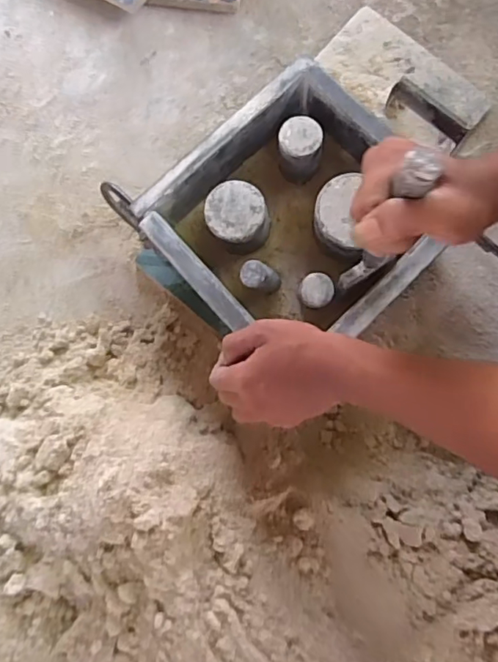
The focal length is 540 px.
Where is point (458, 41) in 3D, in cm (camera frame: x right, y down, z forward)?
(26.9, -37.6, 60.7)

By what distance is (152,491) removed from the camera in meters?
0.520

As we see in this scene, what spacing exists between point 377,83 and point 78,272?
0.428 m

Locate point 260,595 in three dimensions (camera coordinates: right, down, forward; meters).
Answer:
(0.015, 0.211, 0.539)

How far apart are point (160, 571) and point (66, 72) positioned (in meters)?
0.562

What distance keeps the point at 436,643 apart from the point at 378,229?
40.4 cm

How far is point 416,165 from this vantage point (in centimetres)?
27.0

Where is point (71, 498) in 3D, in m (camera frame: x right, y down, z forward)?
(-0.152, 0.130, 0.540)

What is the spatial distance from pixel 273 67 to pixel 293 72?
0.136 metres

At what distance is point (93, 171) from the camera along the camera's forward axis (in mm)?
653

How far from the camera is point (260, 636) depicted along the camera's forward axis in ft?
1.748

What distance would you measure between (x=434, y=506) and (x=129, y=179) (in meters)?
0.486

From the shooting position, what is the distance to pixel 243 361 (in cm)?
48.1

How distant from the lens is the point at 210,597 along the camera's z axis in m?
0.531

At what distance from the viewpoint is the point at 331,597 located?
22.22 inches

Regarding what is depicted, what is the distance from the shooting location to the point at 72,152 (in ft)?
2.145

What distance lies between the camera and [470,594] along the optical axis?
552mm

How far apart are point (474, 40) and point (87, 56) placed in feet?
1.624
